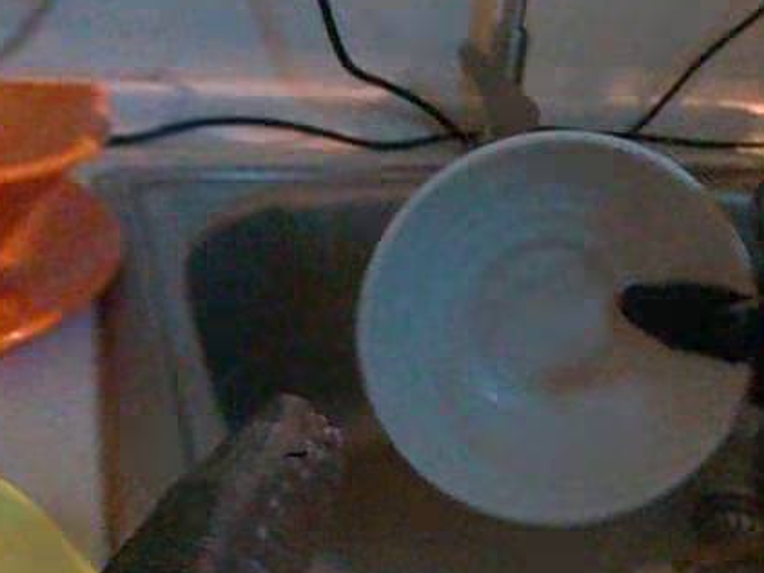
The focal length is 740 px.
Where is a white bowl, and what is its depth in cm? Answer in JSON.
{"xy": [510, 381], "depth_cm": 33.4}
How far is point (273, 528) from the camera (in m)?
0.078
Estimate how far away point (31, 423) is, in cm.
22.3
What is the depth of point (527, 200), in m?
0.296
